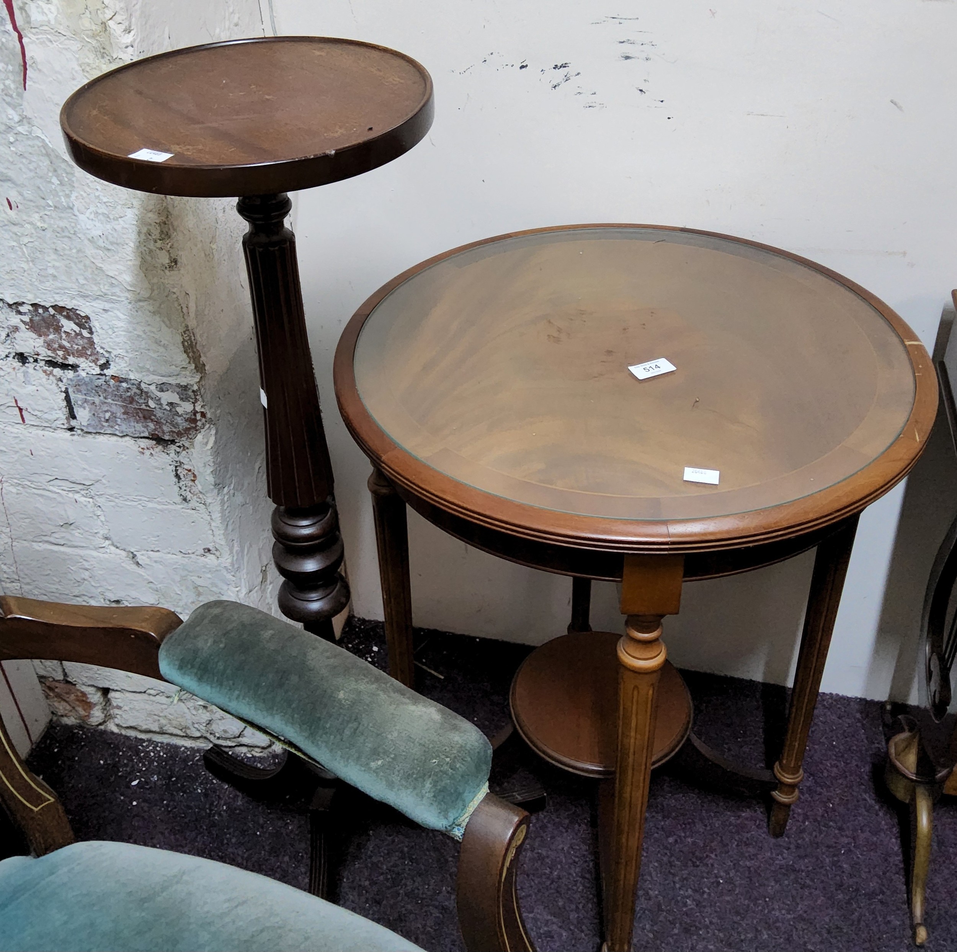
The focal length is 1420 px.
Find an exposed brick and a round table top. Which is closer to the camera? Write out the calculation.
Exposed brick: at (135, 407), depth ~ 179.2 cm
Round table top: at (613, 431), depth ~ 147.8 cm
Compare the depths: 147.8 < 179.2
Closer: round table top
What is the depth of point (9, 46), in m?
1.557
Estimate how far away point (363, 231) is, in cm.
193.1
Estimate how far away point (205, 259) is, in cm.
173.5
